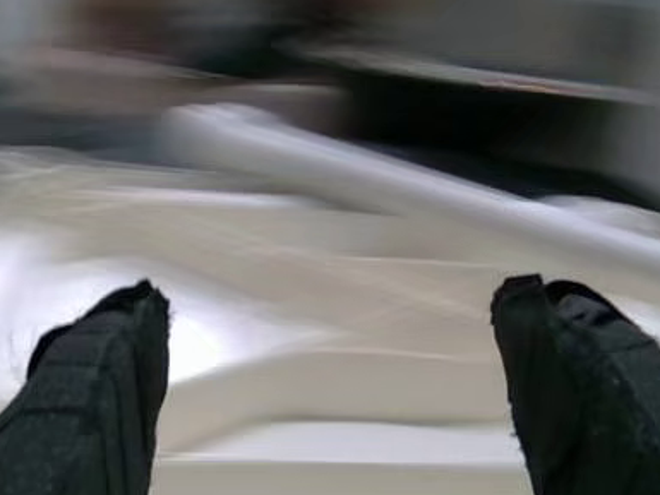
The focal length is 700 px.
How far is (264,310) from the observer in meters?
0.312

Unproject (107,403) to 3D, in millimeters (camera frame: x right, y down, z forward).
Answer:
(-24, 17, 72)

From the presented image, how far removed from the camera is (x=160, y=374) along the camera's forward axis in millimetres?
100

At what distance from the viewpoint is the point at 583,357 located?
0.081 metres

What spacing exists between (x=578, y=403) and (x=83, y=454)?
54mm

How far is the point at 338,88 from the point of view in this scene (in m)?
0.887

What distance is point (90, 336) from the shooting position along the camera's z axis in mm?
81

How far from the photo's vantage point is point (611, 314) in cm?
8.9

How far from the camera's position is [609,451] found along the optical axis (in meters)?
0.074

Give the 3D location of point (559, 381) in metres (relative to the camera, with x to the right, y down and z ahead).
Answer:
(0.027, 0.016, 0.084)

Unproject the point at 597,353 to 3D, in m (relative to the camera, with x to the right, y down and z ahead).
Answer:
(0.030, 0.012, 0.080)

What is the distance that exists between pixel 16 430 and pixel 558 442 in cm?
6.2

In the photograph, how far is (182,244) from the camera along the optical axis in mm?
335

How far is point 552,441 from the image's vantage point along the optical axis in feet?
0.284
